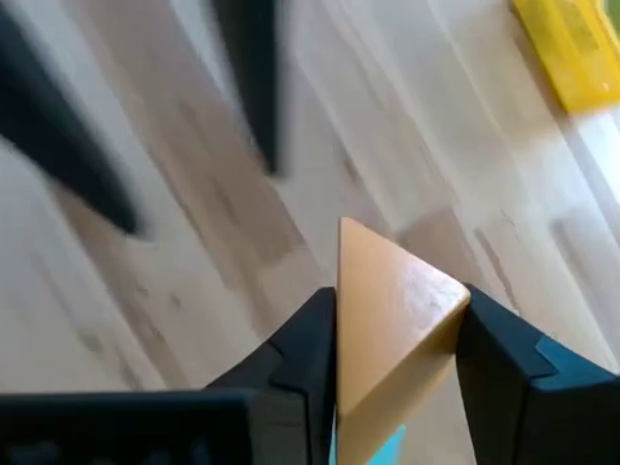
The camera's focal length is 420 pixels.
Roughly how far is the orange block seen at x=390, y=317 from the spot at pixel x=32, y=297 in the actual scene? About 17.2 cm
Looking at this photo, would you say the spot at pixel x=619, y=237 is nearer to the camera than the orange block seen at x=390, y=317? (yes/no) No
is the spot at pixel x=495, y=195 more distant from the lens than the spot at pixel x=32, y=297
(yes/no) Yes
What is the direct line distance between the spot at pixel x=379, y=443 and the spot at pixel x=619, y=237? About 25.8 cm
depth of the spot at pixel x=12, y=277 About 19.1 cm
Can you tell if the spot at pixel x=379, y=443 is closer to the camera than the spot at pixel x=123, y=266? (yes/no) Yes
